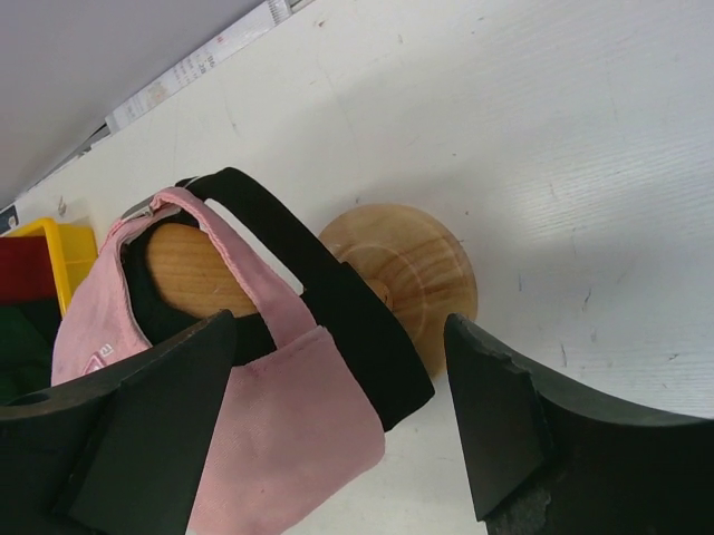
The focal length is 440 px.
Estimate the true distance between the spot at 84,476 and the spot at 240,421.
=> approx. 0.100 meters
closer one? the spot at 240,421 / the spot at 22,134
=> the spot at 240,421
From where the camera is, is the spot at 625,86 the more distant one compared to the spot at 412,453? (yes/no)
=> no
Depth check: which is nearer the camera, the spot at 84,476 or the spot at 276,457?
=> the spot at 84,476
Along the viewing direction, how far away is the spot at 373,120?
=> approx. 0.364 meters
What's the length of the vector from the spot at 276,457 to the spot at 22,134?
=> approx. 0.630 meters
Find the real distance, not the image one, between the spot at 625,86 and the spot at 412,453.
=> approx. 0.322 meters
